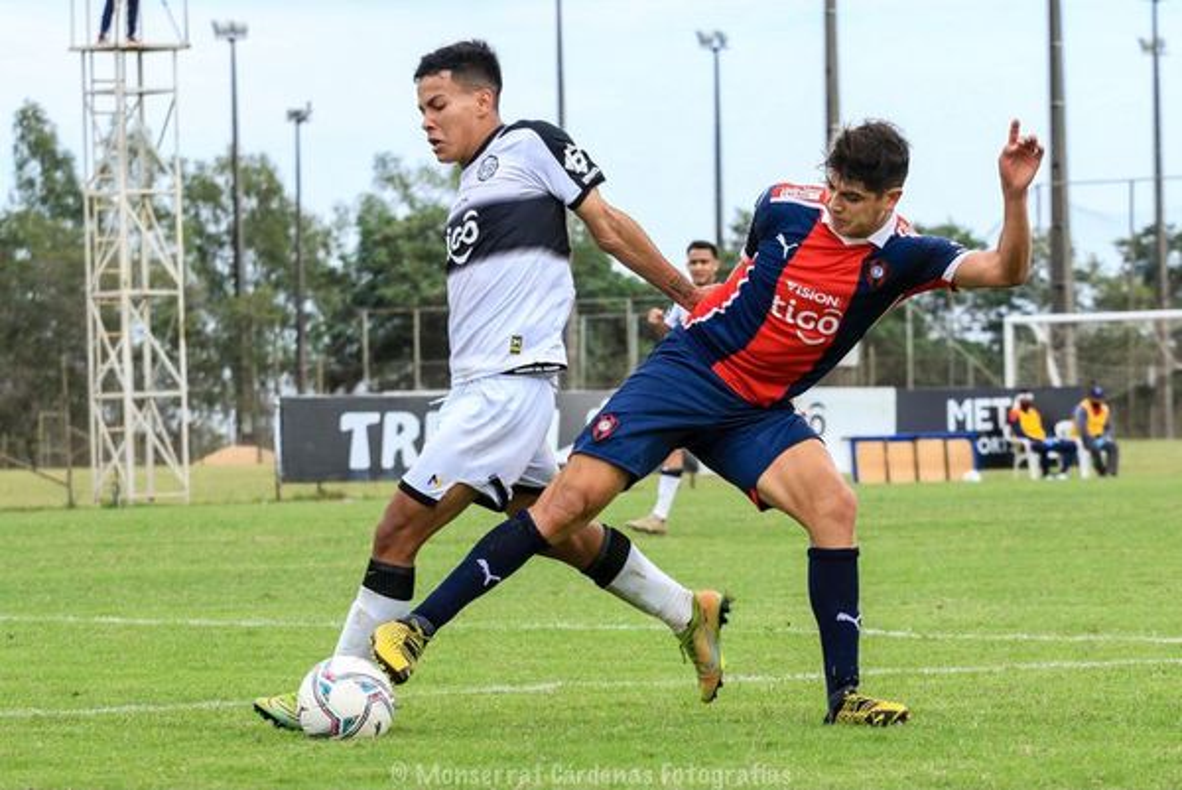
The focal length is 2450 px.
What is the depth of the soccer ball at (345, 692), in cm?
794.9
